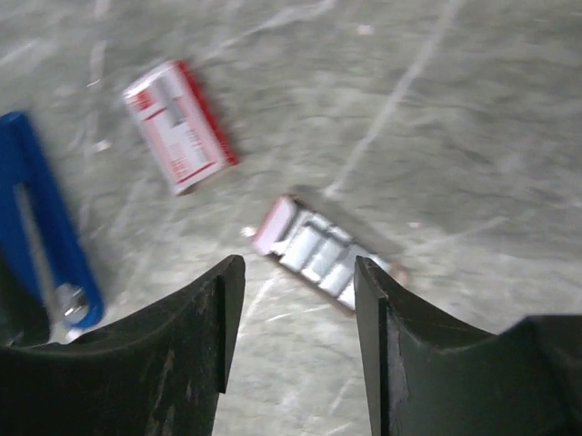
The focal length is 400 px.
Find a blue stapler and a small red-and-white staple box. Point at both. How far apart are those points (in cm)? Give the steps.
Blue stapler: pixel (32, 281), depth ≈ 23.3 cm
Small red-and-white staple box: pixel (165, 100), depth ≈ 22.2 cm
Offset across the image ≈ 13.4 cm
Depth offset = 23.3 - 22.2 = 1.1 cm
Distance = √(offset across the image² + depth offset²) = √(13.4² + 1.1²) = 13.4 cm
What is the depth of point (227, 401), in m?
0.264
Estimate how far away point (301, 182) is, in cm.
22.9
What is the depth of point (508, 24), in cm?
19.4
